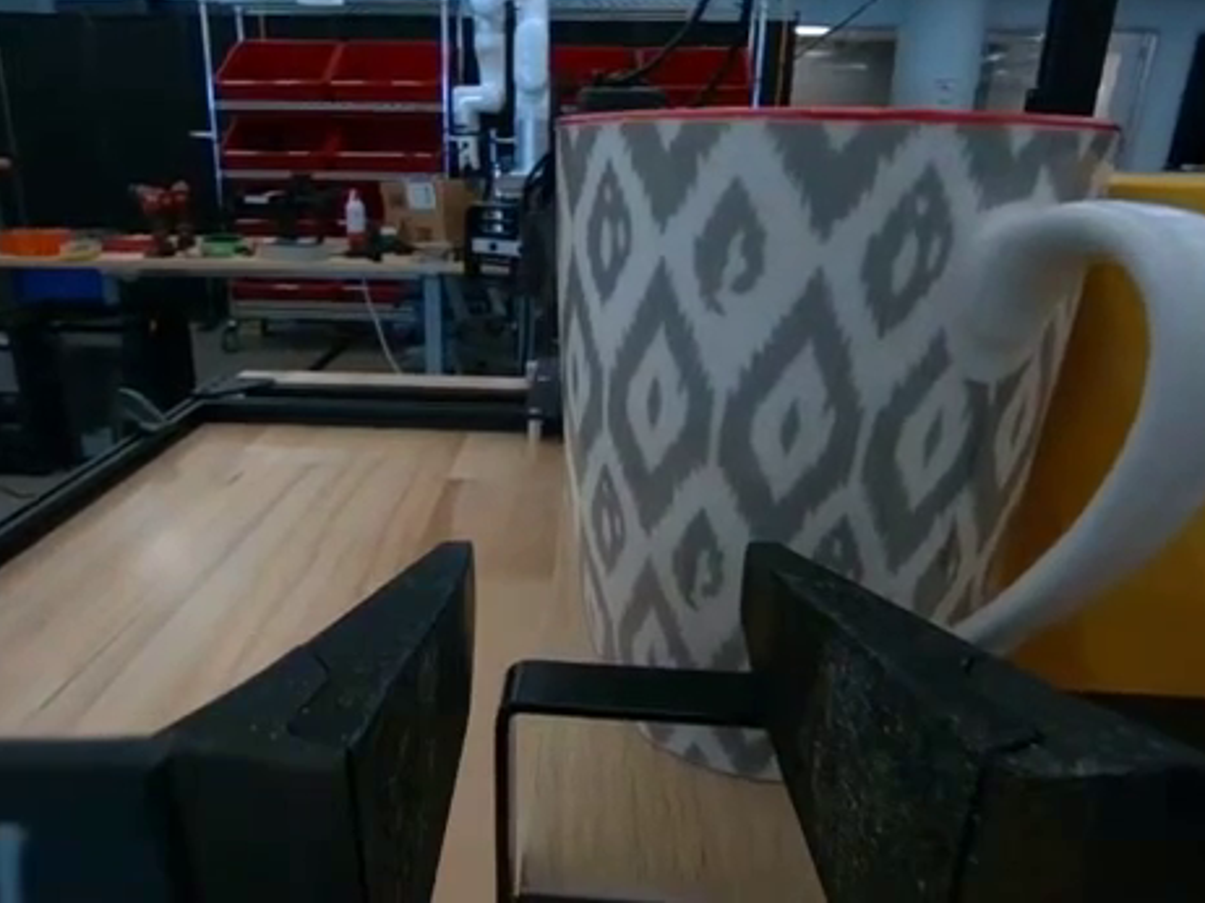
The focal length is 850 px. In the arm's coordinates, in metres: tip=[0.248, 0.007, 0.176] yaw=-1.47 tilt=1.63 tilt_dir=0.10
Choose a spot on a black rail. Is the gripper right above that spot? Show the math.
Black rail: pixel (593, 687)
Where the gripper would land: below the image
Gap right in the image ≈ -0.003 m
Gap up in the image ≈ 0.009 m
Image right, in the arm's axes = (cos(yaw), sin(yaw)) = (cos(-1.47), sin(-1.47)) = (0.101, -0.995)
Image up, in the arm's axes = (-sin(yaw), cos(yaw)) = (0.995, 0.101)
Move = gap right × image right + gap up × image up = -0.003 × (0.101, -0.995) + 0.009 × (0.995, 0.101) = (0.009, 0.004) m
Goal = tip + move = (0.248, 0.007) + (0.009, 0.004) = (0.257, 0.011) m
Distance to move = √(0.009² + 0.004²) = 0.010 m
Lined up (within 0.02 m)? 0.010 < 0.02, so yes
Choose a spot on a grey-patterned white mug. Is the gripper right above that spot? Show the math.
Grey-patterned white mug: pixel (802, 379)
Where the gripper would land: below the image
Gap right in the image ≈ 0.028 m
Gap up in the image ≈ 0.028 m
Image right, in the arm's axes = (cos(yaw), sin(yaw)) = (cos(-1.47), sin(-1.47)) = (0.101, -0.995)
Image up, in the arm's axes = (-sin(yaw), cos(yaw)) = (0.995, 0.101)
Move = gap right × image right + gap up × image up = 0.028 × (0.101, -0.995) + 0.028 × (0.995, 0.101) = (0.031, -0.025) m
Goal = tip + move = (0.248, 0.007) + (0.031, -0.025) = (0.279, -0.018) m
Distance to move = √(0.031² + (-0.025)²) = 0.040 m
Lined up (within 0.02 m)? 0.040 ≥ 0.02, so no
